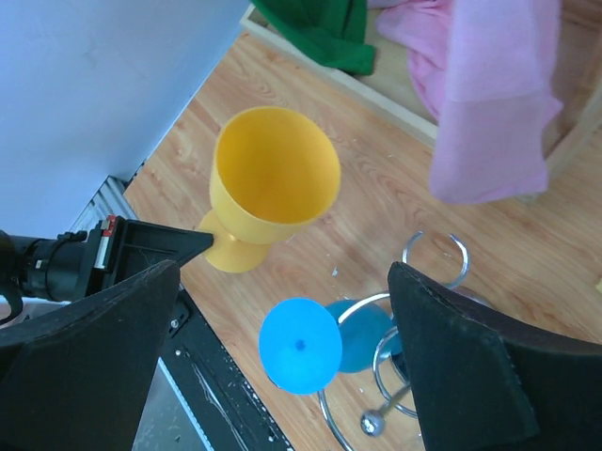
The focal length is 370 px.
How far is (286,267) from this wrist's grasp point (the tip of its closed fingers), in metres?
0.444

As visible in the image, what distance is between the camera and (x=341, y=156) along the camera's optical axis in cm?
58.1

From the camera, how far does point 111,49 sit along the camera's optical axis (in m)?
0.665

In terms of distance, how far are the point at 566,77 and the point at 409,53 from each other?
20.7 centimetres

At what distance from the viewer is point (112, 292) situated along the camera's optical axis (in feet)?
0.347

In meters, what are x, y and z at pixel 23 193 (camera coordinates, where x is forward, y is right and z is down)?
(0.737, -0.559, -0.061)

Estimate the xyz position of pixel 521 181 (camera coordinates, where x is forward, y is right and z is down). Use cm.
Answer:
(30.8, 19.0, -3.5)

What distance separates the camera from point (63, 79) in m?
0.649

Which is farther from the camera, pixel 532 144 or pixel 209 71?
pixel 209 71

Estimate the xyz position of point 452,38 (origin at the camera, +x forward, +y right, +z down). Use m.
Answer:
(0.162, 0.069, -0.083)

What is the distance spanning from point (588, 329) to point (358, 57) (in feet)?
1.531

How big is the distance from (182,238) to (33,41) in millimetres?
498

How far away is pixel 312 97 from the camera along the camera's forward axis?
627mm

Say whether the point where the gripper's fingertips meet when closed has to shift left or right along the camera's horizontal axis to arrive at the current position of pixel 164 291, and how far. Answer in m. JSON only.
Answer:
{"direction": "left", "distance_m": 0.043}

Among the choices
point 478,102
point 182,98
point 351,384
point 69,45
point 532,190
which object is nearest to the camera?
point 478,102

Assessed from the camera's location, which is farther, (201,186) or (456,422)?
(201,186)

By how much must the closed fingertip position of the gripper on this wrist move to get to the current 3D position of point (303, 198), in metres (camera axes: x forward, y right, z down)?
(0.125, 0.010, -0.038)

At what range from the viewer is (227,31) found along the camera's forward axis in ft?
2.572

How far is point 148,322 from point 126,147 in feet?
2.643

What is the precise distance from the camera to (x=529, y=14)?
5.57 inches

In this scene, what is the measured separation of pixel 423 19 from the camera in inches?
20.72

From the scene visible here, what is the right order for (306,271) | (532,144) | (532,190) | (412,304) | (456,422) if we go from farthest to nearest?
(306,271)
(532,190)
(532,144)
(412,304)
(456,422)

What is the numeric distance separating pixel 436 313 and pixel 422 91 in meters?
0.488

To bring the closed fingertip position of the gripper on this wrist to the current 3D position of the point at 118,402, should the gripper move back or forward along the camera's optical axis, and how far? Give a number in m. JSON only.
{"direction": "back", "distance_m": 0.049}

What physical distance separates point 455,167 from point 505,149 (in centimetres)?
3.6

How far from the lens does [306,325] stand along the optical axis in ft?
0.983

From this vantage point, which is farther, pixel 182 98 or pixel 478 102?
pixel 182 98
